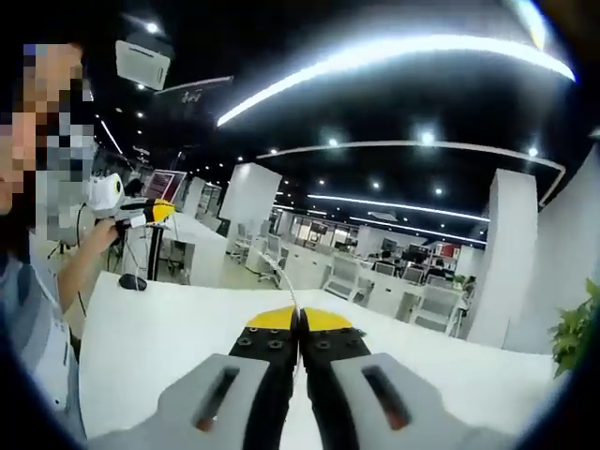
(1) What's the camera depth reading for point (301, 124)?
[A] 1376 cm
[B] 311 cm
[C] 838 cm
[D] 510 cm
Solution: B
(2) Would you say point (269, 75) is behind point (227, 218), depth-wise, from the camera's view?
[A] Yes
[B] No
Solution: B
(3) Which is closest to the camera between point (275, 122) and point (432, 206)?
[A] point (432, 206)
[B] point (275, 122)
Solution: B
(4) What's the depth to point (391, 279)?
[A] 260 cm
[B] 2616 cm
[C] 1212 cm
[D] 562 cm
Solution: A
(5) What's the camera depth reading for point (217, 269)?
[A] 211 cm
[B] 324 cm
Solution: A
